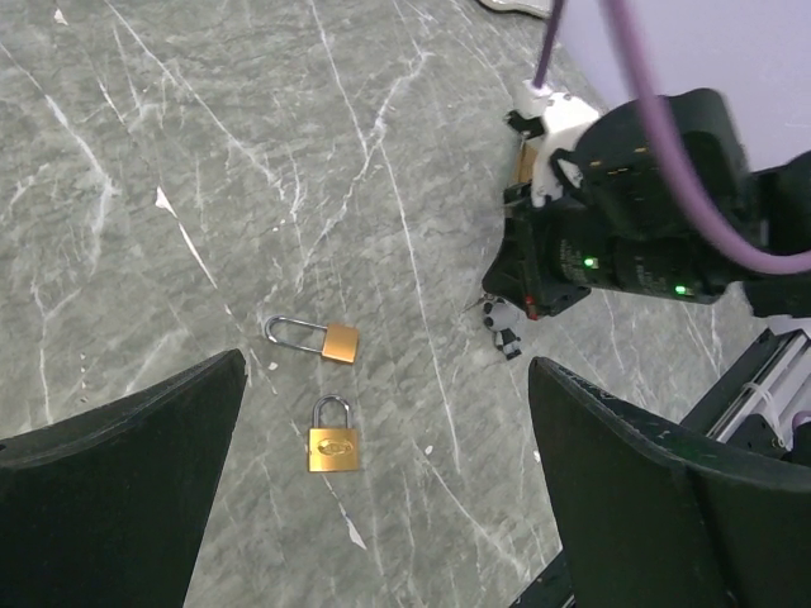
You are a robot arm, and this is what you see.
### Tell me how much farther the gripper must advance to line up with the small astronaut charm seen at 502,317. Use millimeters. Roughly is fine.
215

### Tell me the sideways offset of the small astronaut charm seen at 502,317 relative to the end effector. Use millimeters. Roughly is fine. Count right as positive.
+97

